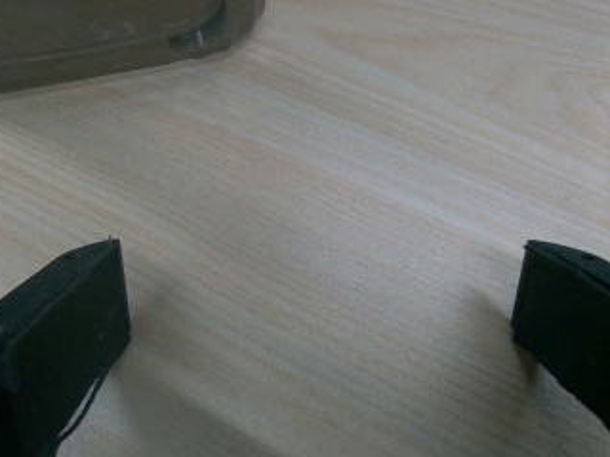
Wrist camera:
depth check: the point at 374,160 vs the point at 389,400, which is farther point at 374,160
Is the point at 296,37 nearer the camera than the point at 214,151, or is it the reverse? point at 214,151
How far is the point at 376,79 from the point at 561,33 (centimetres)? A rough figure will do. 7
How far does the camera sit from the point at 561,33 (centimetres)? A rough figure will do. 15
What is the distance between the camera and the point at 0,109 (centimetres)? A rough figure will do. 12
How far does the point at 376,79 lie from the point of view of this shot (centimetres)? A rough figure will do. 14
